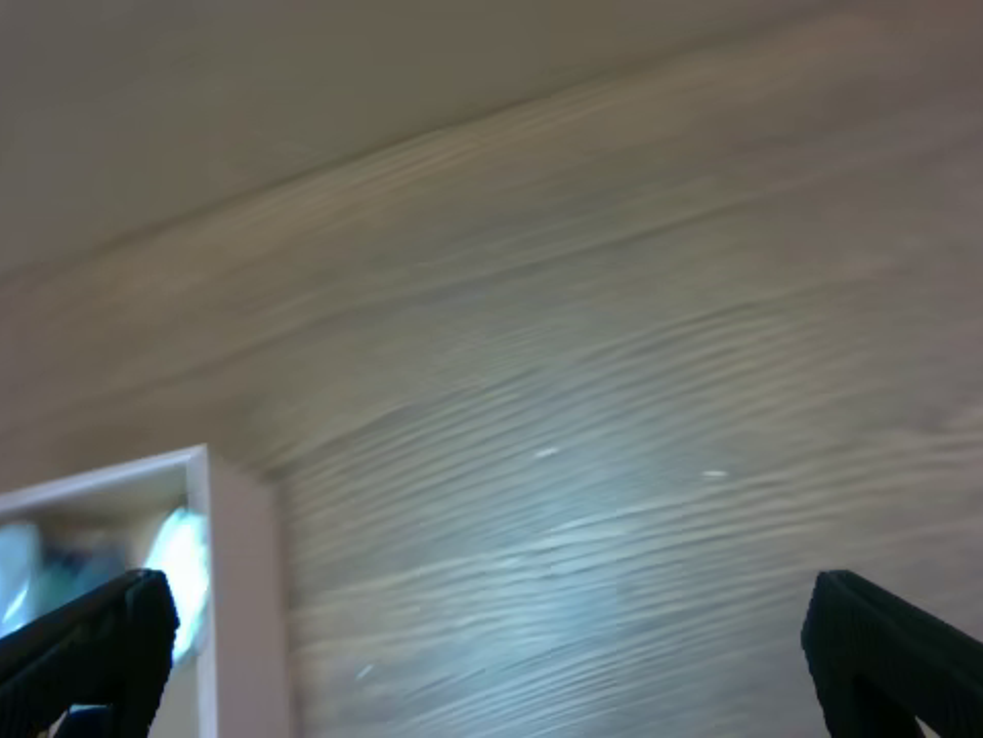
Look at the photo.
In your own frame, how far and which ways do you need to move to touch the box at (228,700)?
Left 5.6 inches, down 9.9 inches and forward 7.3 inches.
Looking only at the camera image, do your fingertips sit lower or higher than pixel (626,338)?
Lower.
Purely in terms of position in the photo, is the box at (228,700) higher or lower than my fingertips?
Lower.
